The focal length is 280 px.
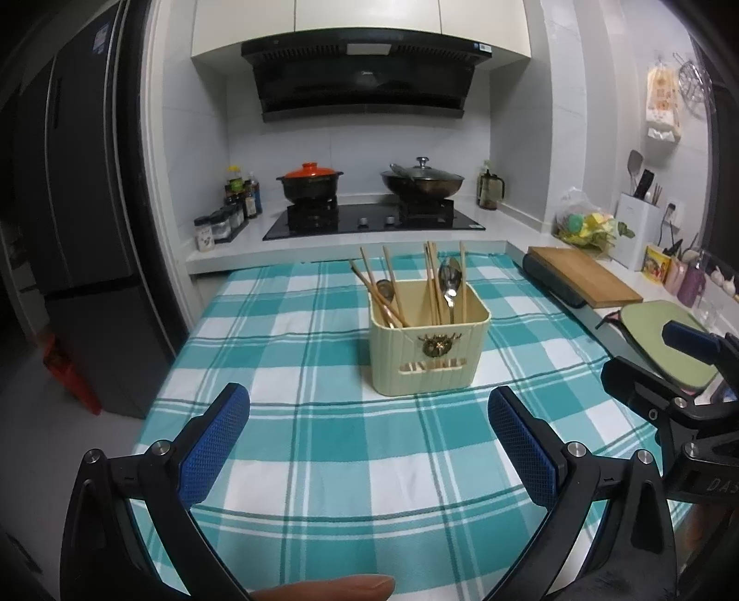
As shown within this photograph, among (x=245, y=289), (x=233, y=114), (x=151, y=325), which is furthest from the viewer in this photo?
(x=233, y=114)

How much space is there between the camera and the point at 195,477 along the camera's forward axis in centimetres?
6.2

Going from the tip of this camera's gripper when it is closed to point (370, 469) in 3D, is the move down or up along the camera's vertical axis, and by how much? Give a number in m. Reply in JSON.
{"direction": "down", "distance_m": 0.162}

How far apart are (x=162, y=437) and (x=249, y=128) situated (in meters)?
1.27

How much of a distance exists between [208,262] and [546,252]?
3.281 feet

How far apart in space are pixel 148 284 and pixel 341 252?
2.079 feet

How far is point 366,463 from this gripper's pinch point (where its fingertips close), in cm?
24.1

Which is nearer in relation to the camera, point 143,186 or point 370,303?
point 370,303

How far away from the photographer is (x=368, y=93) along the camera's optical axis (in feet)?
3.04

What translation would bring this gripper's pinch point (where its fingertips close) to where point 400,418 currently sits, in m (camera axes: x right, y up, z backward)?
(0.047, -0.119, -0.240)

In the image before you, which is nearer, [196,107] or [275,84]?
[196,107]

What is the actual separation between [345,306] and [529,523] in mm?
525

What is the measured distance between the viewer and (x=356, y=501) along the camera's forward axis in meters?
0.27

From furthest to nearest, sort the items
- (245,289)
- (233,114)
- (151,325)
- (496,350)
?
(233,114) > (151,325) > (245,289) > (496,350)

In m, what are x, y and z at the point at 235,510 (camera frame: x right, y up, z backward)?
(-0.154, -0.239, -0.244)

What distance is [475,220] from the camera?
3.340 feet

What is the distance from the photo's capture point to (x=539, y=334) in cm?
50.4

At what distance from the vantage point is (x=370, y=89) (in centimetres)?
90.3

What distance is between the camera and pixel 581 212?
74.1 centimetres

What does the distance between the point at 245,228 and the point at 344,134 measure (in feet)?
1.99

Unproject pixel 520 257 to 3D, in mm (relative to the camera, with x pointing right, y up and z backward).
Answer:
(459, 146, -760)

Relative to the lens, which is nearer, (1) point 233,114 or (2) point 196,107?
(2) point 196,107

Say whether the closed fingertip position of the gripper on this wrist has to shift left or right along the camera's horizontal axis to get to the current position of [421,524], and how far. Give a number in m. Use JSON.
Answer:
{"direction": "right", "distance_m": 0.059}

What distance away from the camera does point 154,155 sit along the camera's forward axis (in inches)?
20.98

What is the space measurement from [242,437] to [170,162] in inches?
31.00

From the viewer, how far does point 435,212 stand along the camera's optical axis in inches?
39.69

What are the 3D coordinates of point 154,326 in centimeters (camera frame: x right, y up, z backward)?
(-74.0, -6.9, -79.5)
